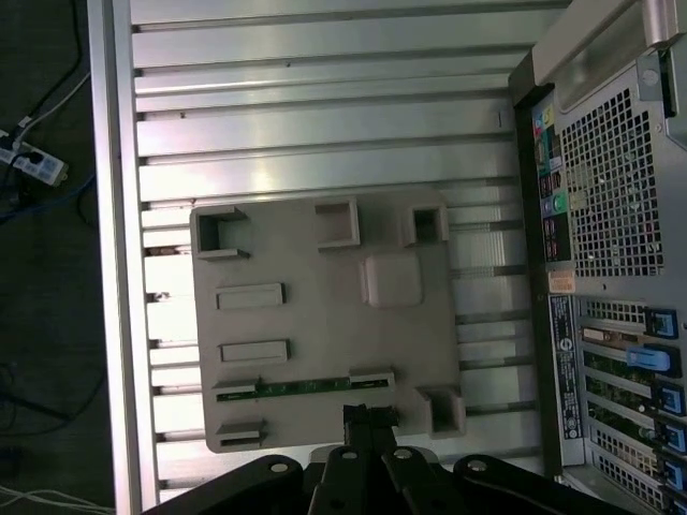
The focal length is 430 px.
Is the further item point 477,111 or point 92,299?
point 92,299

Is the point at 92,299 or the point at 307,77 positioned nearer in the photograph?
the point at 307,77

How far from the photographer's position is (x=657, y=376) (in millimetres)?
234

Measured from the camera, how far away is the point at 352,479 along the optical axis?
0.321ft

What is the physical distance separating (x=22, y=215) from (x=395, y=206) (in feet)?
3.95

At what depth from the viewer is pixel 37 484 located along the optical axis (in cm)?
113.5

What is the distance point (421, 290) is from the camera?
22.1cm

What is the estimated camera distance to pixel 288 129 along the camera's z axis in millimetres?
366

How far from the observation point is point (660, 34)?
21.4 cm

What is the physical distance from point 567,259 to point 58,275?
1261 mm

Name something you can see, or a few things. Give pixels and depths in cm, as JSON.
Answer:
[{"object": "ribbed aluminium table", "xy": [322, 117], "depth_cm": 36.7}, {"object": "open computer case", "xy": [613, 214], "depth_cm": 26.8}, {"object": "grey fixture plate", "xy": [322, 311], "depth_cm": 35.3}]

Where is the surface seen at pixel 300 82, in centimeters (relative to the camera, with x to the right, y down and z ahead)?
(-3.8, -15.8, 36.9)

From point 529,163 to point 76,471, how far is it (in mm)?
1349

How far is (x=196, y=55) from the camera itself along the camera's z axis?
36.7 centimetres

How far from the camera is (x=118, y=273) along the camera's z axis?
14.08 inches

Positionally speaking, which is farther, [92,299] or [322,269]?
[92,299]

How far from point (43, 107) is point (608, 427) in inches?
57.56

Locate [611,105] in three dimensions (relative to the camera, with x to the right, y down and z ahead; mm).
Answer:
(164, -96, 257)
